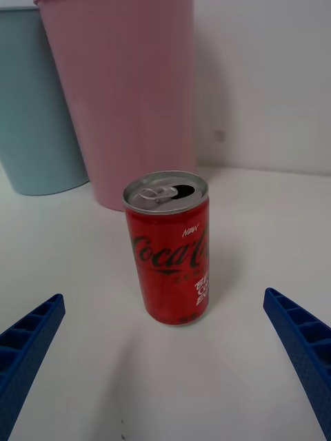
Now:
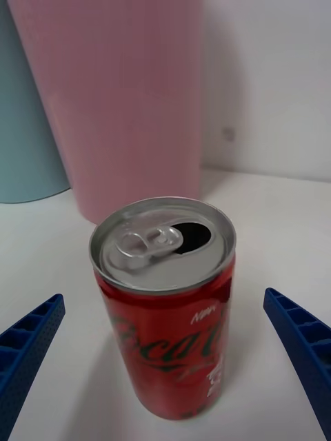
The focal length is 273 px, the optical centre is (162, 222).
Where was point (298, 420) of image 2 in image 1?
[258, 323]
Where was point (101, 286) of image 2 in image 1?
[131, 216]
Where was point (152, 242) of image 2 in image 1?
[159, 193]
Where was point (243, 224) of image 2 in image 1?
[230, 206]
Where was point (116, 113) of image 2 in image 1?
[129, 119]
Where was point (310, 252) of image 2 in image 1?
[280, 224]
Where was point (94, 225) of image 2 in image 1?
[109, 210]
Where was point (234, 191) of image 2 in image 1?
[223, 182]
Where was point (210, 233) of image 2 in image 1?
[194, 189]
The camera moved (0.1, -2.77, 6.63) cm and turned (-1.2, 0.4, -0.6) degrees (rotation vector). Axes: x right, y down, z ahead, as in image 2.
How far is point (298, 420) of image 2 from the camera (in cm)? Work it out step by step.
Match in image 1: (258, 323)
Lens distortion: too large to triangulate
Depth ≈ 13.3 cm
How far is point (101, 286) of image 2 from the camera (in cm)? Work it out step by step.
Match in image 1: (131, 216)
Lens distortion: small
Corrected for the turn = (131, 216) rotated by (1.2, -0.4, 0.6) degrees = (129, 210)
Shift in y = 210 - 286 = -76 px
Pixels from centre = 210 - 222 = -12 px
Depth = (focal length * move down - pixels from centre * move ahead) / shift = (273 * (-2.77) - (-12) * 6.63) / (-76) = (-756.21 - (-79.56)) / (-76) = -676.65 / (-76) = 8.9 cm
